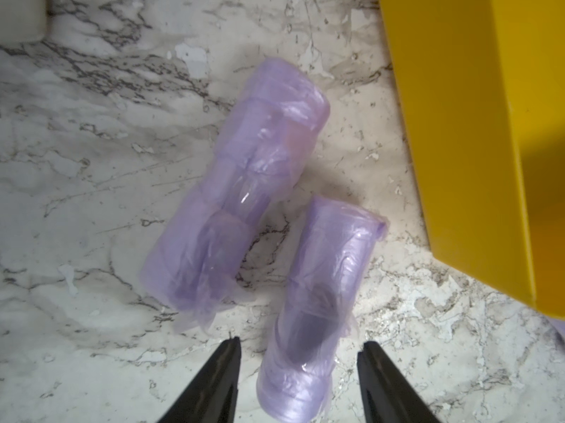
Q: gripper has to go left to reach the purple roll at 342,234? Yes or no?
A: no
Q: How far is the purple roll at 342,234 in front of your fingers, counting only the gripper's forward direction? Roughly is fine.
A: Around 0.03 m forward.
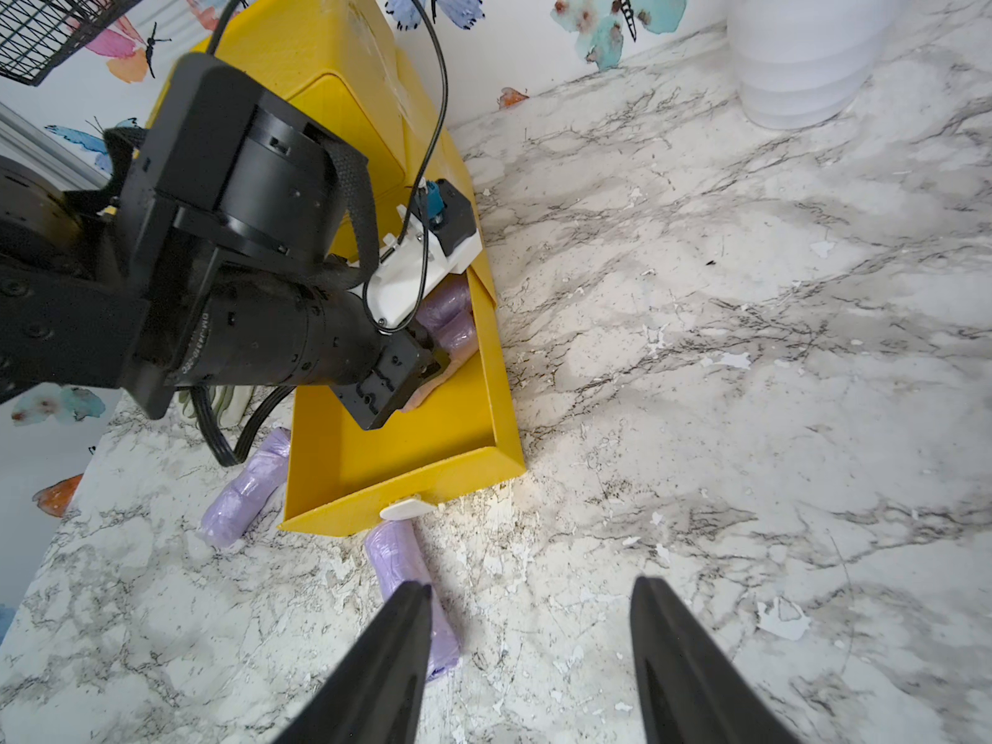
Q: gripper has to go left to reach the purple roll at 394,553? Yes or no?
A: yes
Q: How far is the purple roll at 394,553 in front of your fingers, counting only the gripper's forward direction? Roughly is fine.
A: Around 0.16 m forward.
